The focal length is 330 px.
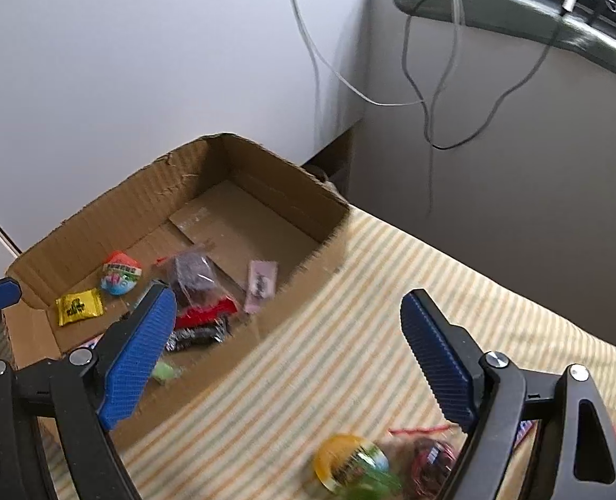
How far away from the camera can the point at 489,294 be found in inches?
9.87

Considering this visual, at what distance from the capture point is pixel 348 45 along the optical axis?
46.5 centimetres

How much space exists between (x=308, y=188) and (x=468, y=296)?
0.532 feet

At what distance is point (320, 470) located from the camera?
0.17 m

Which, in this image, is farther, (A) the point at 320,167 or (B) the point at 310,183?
(A) the point at 320,167

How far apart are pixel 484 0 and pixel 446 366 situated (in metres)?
0.51

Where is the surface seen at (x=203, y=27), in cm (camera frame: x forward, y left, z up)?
(26.2, 10.4, 22.4)

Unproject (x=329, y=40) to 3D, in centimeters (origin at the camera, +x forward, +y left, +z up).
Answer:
(42.3, -3.8, 31.6)

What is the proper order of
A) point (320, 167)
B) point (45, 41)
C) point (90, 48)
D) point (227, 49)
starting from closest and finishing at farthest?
point (45, 41), point (90, 48), point (227, 49), point (320, 167)

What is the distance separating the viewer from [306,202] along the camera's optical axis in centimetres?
26.7

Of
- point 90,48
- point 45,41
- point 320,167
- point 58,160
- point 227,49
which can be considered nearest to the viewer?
point 45,41

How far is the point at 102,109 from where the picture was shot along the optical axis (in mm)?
232

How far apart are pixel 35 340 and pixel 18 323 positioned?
2.1 centimetres

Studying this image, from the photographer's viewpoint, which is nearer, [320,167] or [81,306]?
[81,306]

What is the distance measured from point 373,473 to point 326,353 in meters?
0.10

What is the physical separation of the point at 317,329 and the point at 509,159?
46.4cm

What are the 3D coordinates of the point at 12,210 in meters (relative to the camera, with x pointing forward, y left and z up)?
(0.202, 0.263, 0.024)

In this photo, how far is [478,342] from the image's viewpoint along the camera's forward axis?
22.7 centimetres

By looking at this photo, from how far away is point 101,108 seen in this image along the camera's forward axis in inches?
9.07

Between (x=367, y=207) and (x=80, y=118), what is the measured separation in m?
0.68

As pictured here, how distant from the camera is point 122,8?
0.19 metres

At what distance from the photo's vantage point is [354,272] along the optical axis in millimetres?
270

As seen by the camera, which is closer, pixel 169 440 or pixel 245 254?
pixel 169 440
